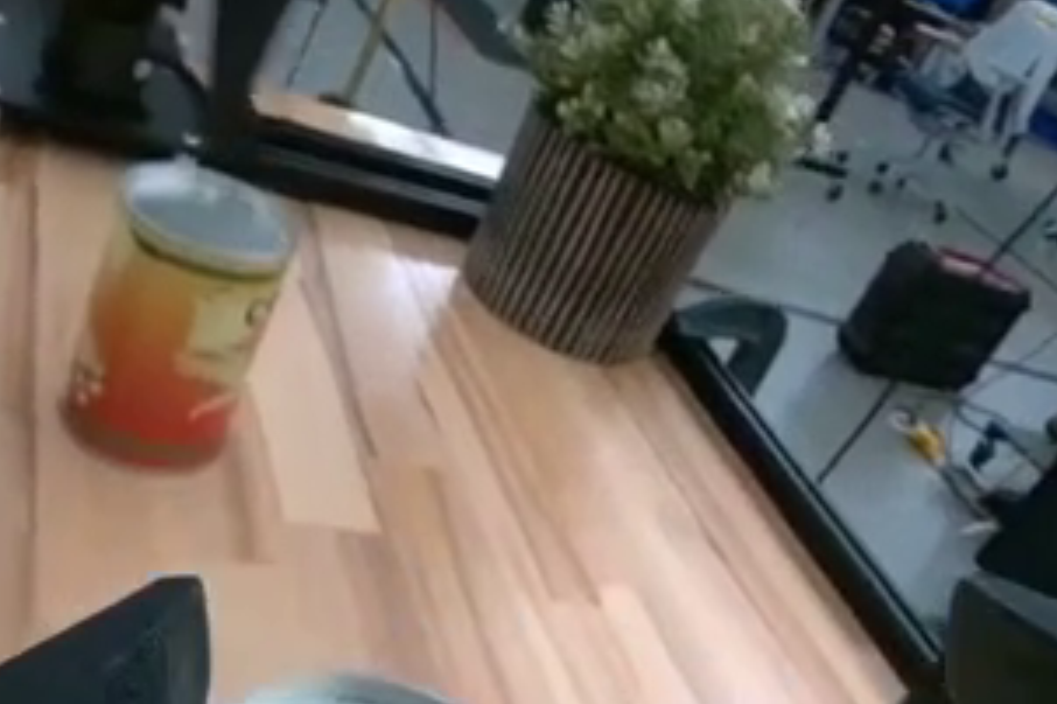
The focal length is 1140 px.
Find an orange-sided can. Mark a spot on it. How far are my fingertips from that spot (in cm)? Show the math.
Where the fingertips would meet: at (600, 618), depth ≈ 10.9 cm
Orange-sided can: at (197, 257), depth ≈ 39.0 cm
Forward = object depth - fingertip depth = 39.0 - 10.9 = 28.1 cm
Right of the fingertips ≈ -11.1 cm
Down from the fingertips ≈ -7.6 cm
Straight-line distance = sqrt(forward^2 + right^2 + down^2) = sqrt(28.1^2 + (-11.1)^2 + (-7.6)^2) = 31.2 cm
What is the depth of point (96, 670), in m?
0.083
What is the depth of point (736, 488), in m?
0.627
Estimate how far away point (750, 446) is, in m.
0.657
